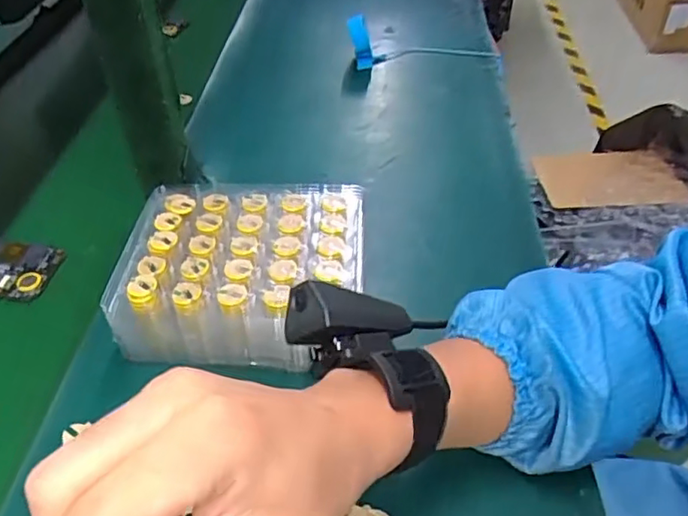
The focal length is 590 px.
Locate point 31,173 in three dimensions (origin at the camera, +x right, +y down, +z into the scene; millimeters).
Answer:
(-543, -147, 989)

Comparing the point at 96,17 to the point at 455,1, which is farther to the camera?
the point at 455,1

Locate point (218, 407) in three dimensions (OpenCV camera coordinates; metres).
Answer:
(-0.041, 0.049, 0.185)

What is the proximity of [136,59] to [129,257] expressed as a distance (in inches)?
5.86

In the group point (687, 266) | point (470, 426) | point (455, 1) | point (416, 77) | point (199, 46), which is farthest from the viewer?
point (199, 46)

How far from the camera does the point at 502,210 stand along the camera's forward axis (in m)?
0.586

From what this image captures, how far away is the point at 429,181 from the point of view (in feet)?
1.973

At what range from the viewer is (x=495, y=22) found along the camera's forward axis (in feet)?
8.278

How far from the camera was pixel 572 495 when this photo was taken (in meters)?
0.347

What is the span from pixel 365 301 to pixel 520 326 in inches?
3.25

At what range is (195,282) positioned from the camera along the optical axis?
39.5cm

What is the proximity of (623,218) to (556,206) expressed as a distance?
0.241 ft

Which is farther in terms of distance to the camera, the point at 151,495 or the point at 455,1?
the point at 455,1

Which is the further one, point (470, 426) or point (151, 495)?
point (470, 426)

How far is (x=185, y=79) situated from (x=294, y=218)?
125.8cm

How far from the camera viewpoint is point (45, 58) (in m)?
0.839

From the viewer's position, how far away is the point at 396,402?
0.261 m

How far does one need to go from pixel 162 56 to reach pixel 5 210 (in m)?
0.724

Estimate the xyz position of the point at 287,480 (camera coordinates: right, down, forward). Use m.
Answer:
(-0.020, 0.080, 0.204)

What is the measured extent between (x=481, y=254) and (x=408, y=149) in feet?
0.518

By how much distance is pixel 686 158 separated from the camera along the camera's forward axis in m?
0.793

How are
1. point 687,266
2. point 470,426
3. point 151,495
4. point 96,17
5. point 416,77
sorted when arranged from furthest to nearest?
point 416,77
point 96,17
point 687,266
point 470,426
point 151,495

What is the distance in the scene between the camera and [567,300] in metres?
0.360
